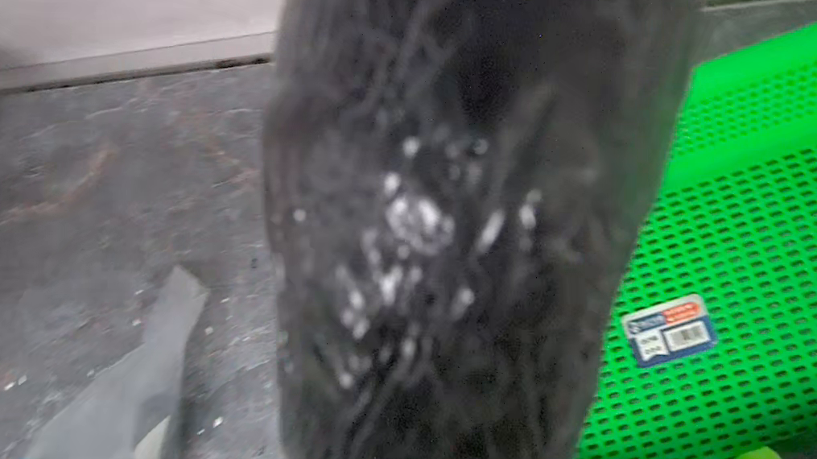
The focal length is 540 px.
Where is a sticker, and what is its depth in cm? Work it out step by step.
Position in the image: (668, 332)
Endpoints: (630, 344), (710, 319)
Size in pixels = sqrt((710 - 630)**2 + (344 - 319)**2) = 84 px
Actual size ~ 5.5 cm
Distance = focal length * actual size / size in pixels = 540 * 5.5 / 84 = 35.4 cm
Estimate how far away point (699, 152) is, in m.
0.375
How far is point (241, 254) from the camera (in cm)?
46.0
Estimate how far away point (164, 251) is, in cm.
47.8
